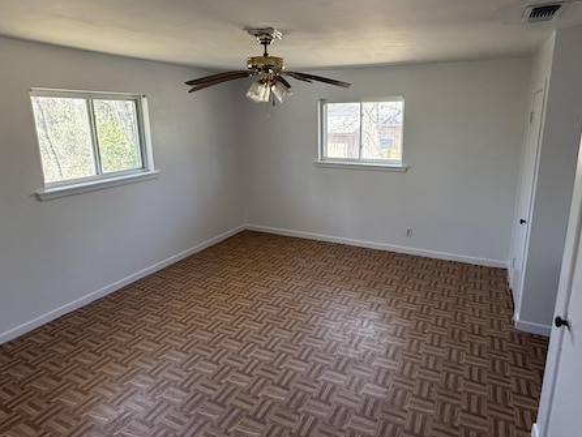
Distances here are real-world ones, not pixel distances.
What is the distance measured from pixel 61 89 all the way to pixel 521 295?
171 inches

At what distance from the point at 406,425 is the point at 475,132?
314cm

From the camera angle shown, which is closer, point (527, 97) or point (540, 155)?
point (540, 155)

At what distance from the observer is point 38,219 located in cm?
322

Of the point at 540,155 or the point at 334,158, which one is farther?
the point at 334,158

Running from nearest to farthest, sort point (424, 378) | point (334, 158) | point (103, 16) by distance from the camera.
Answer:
point (103, 16)
point (424, 378)
point (334, 158)

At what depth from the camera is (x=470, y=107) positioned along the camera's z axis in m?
3.88

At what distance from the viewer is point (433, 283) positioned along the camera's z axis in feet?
12.7

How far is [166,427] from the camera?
89.9 inches

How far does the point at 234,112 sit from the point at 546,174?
13.2ft

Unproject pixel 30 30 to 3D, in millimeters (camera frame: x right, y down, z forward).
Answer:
(-1752, -1280, 2473)

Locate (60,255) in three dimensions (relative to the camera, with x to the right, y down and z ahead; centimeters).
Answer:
(-208, 31, 344)

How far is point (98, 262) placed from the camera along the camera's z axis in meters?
3.78

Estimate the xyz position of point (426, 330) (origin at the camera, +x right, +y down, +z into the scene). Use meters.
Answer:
(1.16, 0.95, 3.09)

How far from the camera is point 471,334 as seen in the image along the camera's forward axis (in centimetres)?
301

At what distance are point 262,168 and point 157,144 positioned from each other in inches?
66.6

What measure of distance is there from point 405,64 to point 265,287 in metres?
2.99

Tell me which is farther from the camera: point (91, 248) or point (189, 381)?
point (91, 248)

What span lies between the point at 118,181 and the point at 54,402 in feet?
6.71

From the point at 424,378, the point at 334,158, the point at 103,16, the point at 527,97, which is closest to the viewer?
the point at 103,16

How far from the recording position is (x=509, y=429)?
6.96 ft

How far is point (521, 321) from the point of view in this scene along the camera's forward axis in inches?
120

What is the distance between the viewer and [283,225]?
5.58 metres
